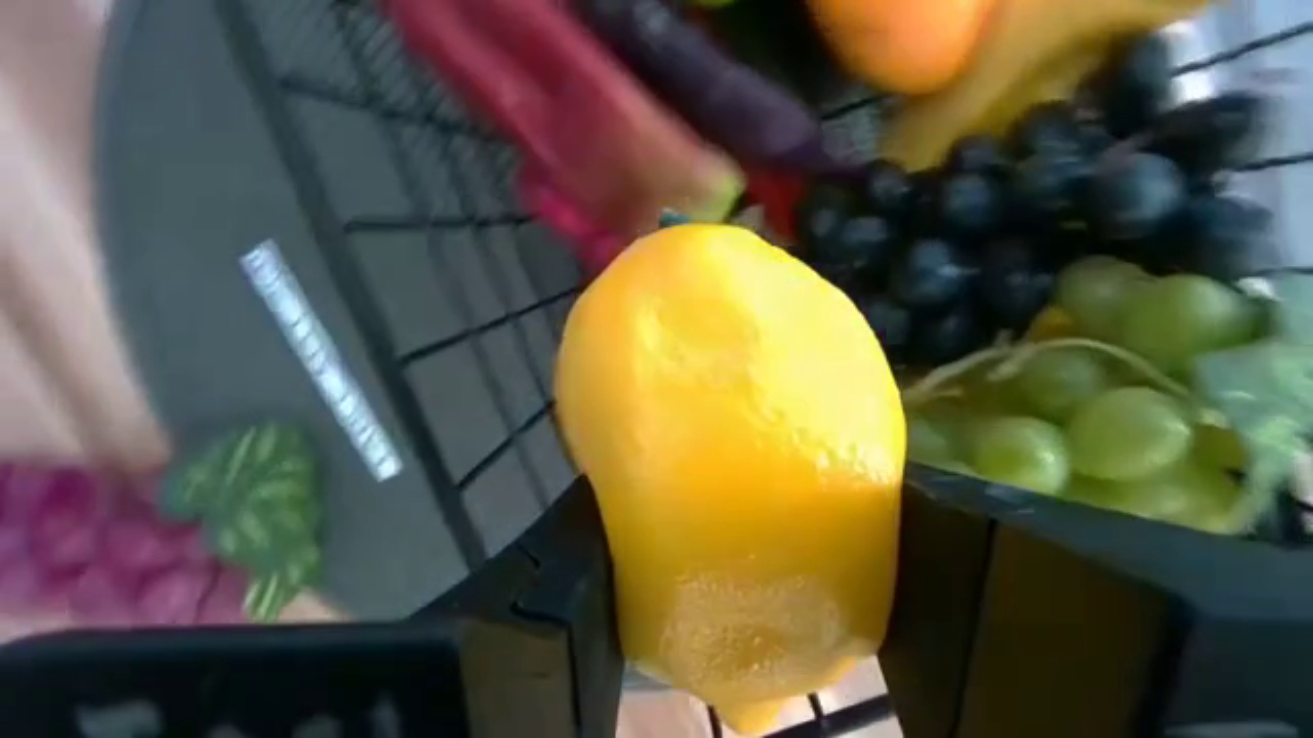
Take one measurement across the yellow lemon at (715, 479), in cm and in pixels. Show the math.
Real span ≈ 4.1 cm
Edges: (601, 511), (905, 426)
Apparent span = sqrt((905 - 601)^2 + (511 - 426)^2) = 316 px
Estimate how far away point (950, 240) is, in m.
0.160
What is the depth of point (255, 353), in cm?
25.0
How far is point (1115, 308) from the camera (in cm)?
14.5
